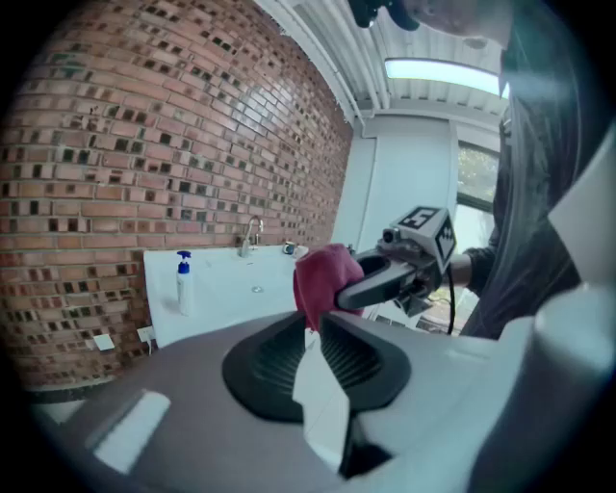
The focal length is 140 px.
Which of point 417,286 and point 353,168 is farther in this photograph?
point 353,168

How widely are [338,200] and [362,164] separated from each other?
605mm

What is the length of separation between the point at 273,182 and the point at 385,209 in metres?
1.371

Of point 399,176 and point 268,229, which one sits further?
point 399,176

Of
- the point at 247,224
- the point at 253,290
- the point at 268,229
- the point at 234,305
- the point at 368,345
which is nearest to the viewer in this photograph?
the point at 368,345

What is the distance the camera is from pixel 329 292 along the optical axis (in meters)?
0.154

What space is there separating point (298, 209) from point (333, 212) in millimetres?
731

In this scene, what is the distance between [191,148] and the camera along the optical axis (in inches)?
18.39

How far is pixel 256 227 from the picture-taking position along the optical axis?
2.952 ft

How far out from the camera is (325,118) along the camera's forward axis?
46.14 inches

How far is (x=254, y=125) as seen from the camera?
67.2cm

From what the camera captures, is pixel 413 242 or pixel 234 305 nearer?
pixel 413 242

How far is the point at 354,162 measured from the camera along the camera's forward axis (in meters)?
1.791

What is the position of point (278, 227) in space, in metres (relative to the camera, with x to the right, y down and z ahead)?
(-0.237, -0.126, 1.102)

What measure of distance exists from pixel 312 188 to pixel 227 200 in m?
0.828

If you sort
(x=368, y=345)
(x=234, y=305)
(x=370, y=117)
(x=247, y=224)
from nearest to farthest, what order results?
(x=368, y=345), (x=234, y=305), (x=247, y=224), (x=370, y=117)

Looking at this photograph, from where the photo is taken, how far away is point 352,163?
1.805 metres

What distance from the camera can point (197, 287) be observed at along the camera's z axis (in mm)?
435

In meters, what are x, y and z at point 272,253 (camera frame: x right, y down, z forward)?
(-0.268, 0.072, 1.045)

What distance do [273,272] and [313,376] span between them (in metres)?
0.546

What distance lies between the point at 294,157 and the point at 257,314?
1067 mm

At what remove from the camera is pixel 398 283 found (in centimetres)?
15.3

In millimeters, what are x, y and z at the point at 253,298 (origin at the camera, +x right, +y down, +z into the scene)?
(-210, 208, 508)
